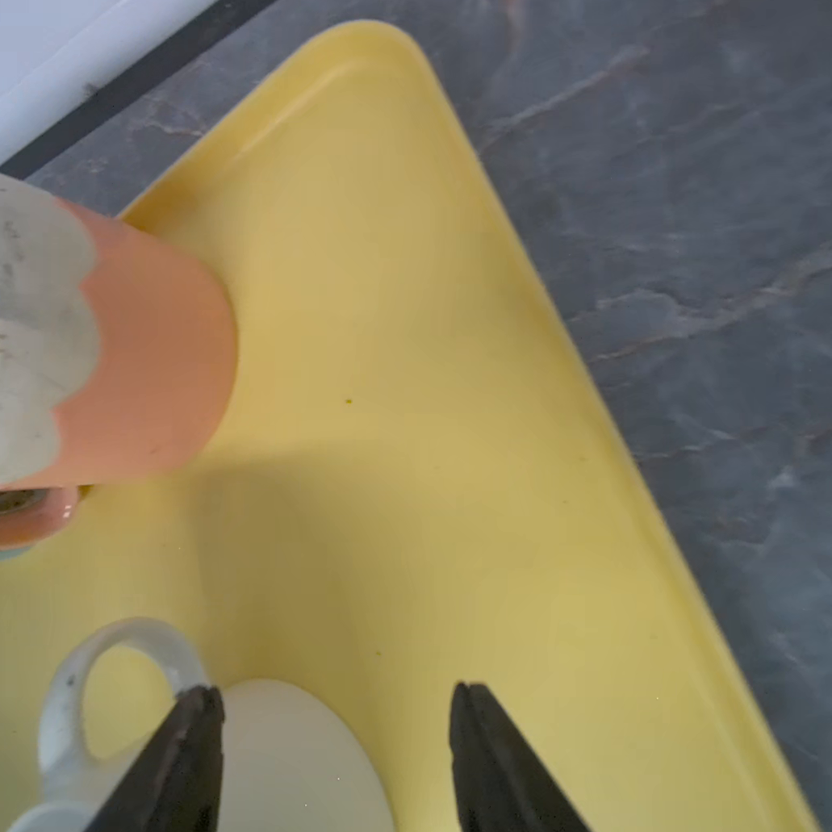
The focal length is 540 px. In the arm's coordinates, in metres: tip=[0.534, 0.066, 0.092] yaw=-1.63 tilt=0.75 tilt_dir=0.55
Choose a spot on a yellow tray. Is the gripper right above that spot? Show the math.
Yellow tray: at (409, 529)
Where the gripper would land: (447, 617)
Error right in the picture ≈ -0.011 m
Error up in the picture ≈ 0.023 m
Picture right, in the arm's axes = (cos(yaw), sin(yaw)) = (cos(-1.63), sin(-1.63)) = (-0.059, -0.998)
Picture up, in the arm's axes = (-sin(yaw), cos(yaw)) = (0.998, -0.059)
Move = error right × picture right + error up × picture up = -0.011 × (-0.059, -0.998) + 0.023 × (0.998, -0.059) = (0.024, 0.010) m
Goal = tip + move = (0.534, 0.066) + (0.024, 0.010) = (0.558, 0.076) m
Distance to move = √(0.024² + 0.010²) = 0.026 m
Lined up (within 0.02 m)? 0.026 ≥ 0.02, so no
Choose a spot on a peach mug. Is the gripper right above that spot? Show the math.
Peach mug: at (27, 337)
Where the gripper would land: (447, 617)
Error right in the picture ≈ -0.076 m
Error up in the picture ≈ 0.070 m
Picture right, in the arm's axes = (cos(yaw), sin(yaw)) = (cos(-1.63), sin(-1.63)) = (-0.059, -0.998)
Picture up, in the arm's axes = (-sin(yaw), cos(yaw)) = (0.998, -0.059)
Move = error right × picture right + error up × picture up = -0.076 × (-0.059, -0.998) + 0.070 × (0.998, -0.059) = (0.074, 0.072) m
Goal = tip + move = (0.534, 0.066) + (0.074, 0.072) = (0.608, 0.138) m
Distance to move = √(0.074² + 0.072²) = 0.103 m
Lined up (within 0.02 m)? 0.103 ≥ 0.02, so no
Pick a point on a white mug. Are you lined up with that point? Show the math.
White mug: at (307, 828)
Where the gripper would land: (447, 617)
Error right in the picture ≈ -0.028 m
Error up in the picture ≈ -0.044 m
Picture right, in the arm's axes = (cos(yaw), sin(yaw)) = (cos(-1.63), sin(-1.63)) = (-0.059, -0.998)
Picture up, in the arm's axes = (-sin(yaw), cos(yaw)) = (0.998, -0.059)
Move = error right × picture right + error up × picture up = -0.028 × (-0.059, -0.998) + (-0.044) × (0.998, -0.059) = (-0.042, 0.031) m
Goal = tip + move = (0.534, 0.066) + (-0.042, 0.031) = (0.492, 0.097) m
Distance to move = √((-0.042)² + 0.031²) = 0.052 m
Lined up (within 0.02 m)? 0.052 ≥ 0.02, so no
